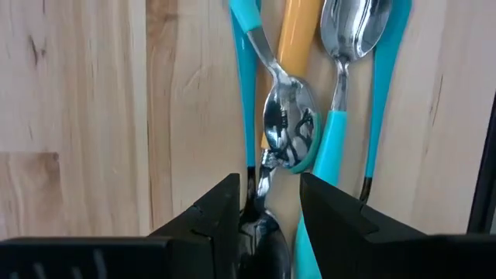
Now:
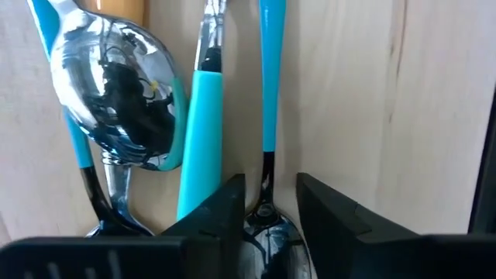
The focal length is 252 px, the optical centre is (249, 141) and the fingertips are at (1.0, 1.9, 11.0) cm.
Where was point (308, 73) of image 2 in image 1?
[387, 116]
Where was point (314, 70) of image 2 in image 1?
[389, 115]
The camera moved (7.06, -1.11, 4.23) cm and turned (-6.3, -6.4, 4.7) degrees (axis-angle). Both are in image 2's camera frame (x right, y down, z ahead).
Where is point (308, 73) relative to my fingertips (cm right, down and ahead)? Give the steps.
Match in image 1: (387, 116)
Lens distortion: small
Corrected for the turn = (387, 116) rotated by (6.3, 6.4, -4.7) degrees = (426, 71)
Parallax in x = 426 - 308 = 118 px
Pixels from centre = 426 - 249 = 177 px
Depth = (focal length * move right - pixels from centre * move ahead) / parallax = (252 * 7.06 - 177 * 4.23) / 118 = (1779.12 - 748.71) / 118 = 1030.41 / 118 = 8.7 cm
Right of the camera = (x - centre x) * depth / focal length = (308 - 249) * 8.7 / 252 = 2.0 cm
Down from the camera = (y - centre y) * depth / focal length = (73 - 141) * 8.7 / 252 = -2.3 cm
From the fingertips = (right, down, depth) - fingertips = (2.0, -2.3, 8.7) - (1.0, 1.9, 11.0) = (1.0, -4.2, -2.3) cm
Is that point where the fingertips would close? no
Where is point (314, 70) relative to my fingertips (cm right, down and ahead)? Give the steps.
Match in image 1: (389, 115)
Lens distortion: small
Corrected for the turn = (389, 115) rotated by (6.3, 6.4, -4.7) degrees = (428, 70)
Parallax in x = 428 - 314 = 114 px
Pixels from centre = 428 - 249 = 179 px
Depth = (focal length * move right - pixels from centre * move ahead) / parallax = (252 * 7.06 - 179 * 4.23) / 114 = (1779.12 - 757.17) / 114 = 1021.95 / 114 = 9.0 cm
Right of the camera = (x - centre x) * depth / focal length = (314 - 249) * 9.0 / 252 = 2.3 cm
Down from the camera = (y - centre y) * depth / focal length = (70 - 141) * 9.0 / 252 = -2.5 cm
From the fingertips = (right, down, depth) - fingertips = (2.3, -2.5, 9.0) - (1.0, 1.9, 11.0) = (1.3, -4.4, -2.0) cm
Is that point where the fingertips would close? no
